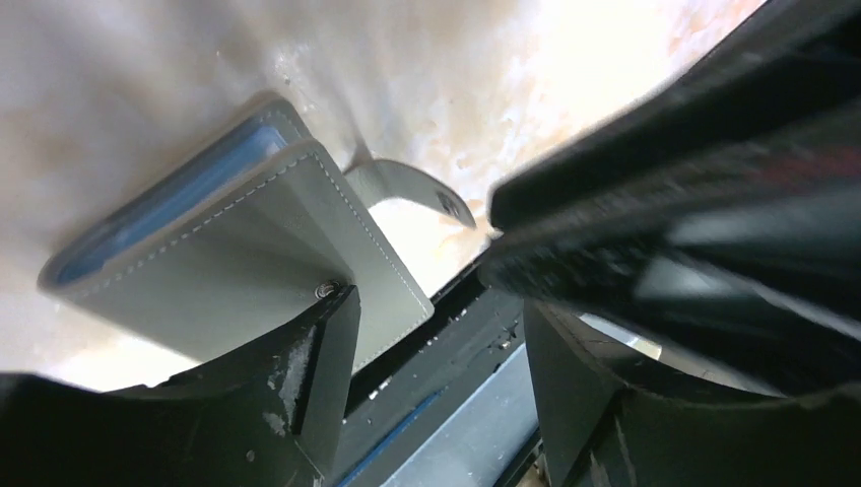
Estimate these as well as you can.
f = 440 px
Are my finger tips less than 20 centimetres off from the grey stitched wallet? Write 1 for yes and 0 for no.
1
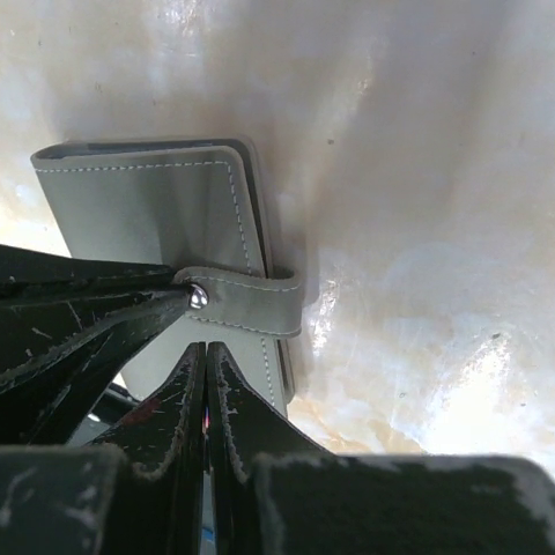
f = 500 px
Are my finger tips less than 2 centimetres off from the grey stitched wallet? Write 1 for yes and 0 for no.
0
